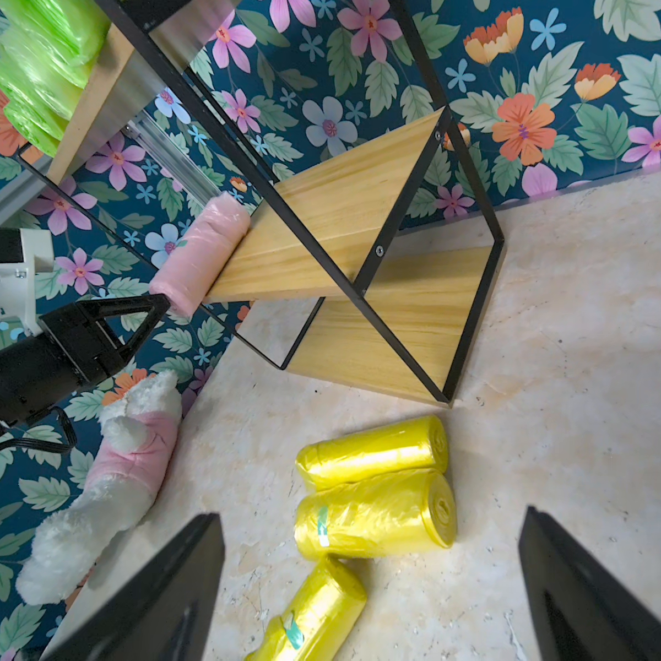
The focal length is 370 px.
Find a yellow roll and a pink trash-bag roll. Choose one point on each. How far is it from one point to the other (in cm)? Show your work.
Yellow roll: at (389, 515), depth ≈ 27.9 cm
Pink trash-bag roll: at (187, 274), depth ≈ 38.7 cm
Gap in the image plane ≈ 27.4 cm
Depth gap = 38.7 - 27.9 = 10.8 cm
Straight-line distance = sqrt(gap in the image plane^2 + depth gap^2) = sqrt(27.4^2 + 10.8^2) = 29.5 cm
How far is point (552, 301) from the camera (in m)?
0.37
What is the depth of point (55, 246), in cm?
59.7
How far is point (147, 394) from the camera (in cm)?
60.6
